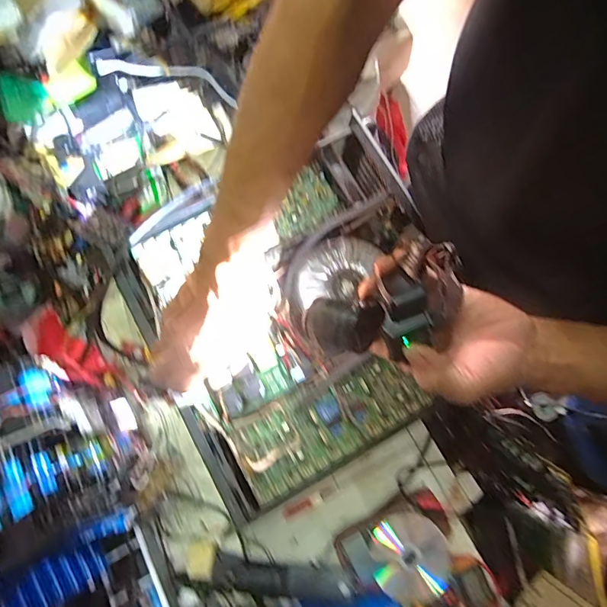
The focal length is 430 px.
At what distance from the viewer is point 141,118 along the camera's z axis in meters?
0.745

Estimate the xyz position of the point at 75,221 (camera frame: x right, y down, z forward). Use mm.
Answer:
(-372, -134, 696)

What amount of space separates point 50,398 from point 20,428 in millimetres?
36

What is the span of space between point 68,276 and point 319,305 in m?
0.512

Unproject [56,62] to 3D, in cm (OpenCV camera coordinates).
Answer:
(-39.8, -38.7, 68.4)

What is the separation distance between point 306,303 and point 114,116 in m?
0.484

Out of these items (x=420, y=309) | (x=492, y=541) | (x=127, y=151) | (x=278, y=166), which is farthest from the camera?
(x=492, y=541)

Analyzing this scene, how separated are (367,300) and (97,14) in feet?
2.260

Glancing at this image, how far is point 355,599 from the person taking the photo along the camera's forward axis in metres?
0.593

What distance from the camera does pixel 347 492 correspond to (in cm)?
67.1

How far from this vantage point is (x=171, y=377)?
1.437 feet

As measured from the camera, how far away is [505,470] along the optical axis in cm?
105.5

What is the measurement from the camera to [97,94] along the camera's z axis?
73.1cm

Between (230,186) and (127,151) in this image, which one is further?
(127,151)

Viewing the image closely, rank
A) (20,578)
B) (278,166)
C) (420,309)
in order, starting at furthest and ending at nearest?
(20,578), (278,166), (420,309)

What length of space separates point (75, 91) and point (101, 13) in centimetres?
13.0

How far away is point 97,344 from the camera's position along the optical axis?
26.23 inches

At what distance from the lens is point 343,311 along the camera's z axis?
35.3 cm

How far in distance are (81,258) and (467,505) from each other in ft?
2.360

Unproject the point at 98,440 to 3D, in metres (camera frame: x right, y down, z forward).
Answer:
(-0.245, 0.164, 0.509)

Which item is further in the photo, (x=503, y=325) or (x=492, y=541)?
(x=492, y=541)

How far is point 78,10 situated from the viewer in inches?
25.94

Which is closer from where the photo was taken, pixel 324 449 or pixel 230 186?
pixel 230 186
